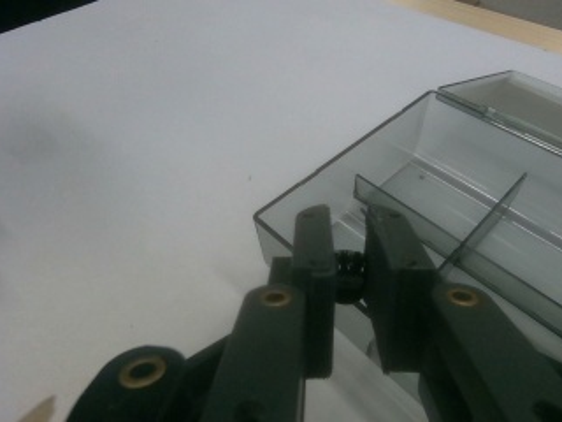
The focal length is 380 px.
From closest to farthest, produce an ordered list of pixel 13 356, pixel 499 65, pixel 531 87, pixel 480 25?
pixel 13 356
pixel 531 87
pixel 499 65
pixel 480 25

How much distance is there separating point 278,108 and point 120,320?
16.9cm

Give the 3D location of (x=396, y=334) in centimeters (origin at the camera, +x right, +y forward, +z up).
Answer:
(2.3, 7.4, -2.4)

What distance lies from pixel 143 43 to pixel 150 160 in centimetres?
16.1

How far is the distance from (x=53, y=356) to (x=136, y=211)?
0.080 metres

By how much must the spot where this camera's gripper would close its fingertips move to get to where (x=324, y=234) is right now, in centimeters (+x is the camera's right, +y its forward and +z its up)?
(-0.9, -2.5, 0.1)

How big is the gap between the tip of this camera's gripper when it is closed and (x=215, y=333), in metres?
0.089

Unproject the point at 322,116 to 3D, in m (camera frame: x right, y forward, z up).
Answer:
(0.029, 0.262, 0.065)

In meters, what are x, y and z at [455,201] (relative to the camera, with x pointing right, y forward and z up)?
(0.096, 0.202, 0.005)

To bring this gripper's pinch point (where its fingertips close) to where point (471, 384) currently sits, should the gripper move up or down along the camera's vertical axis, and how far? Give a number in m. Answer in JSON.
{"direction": "down", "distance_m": 0.018}

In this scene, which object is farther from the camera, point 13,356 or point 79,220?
point 79,220

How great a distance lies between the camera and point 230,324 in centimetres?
17.2

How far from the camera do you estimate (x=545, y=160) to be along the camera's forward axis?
180 millimetres

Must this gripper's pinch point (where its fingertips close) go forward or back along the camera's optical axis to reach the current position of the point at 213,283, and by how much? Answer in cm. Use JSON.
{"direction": "forward", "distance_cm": 7.5}

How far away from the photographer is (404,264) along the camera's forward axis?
0.236 ft

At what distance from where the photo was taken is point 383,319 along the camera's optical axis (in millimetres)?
77

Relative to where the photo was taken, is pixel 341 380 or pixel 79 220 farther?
pixel 79 220

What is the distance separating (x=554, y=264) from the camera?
0.564ft

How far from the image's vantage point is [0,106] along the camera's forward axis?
0.296 metres

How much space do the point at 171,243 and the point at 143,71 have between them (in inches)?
7.06

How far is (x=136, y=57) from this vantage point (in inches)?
13.06

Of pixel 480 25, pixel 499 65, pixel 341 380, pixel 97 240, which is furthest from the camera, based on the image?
pixel 480 25

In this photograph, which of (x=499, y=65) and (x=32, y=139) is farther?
(x=499, y=65)

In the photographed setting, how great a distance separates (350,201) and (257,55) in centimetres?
18.4

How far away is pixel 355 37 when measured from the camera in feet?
1.080

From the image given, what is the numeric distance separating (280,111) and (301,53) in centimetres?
8.0

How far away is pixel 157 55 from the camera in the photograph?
0.331 metres
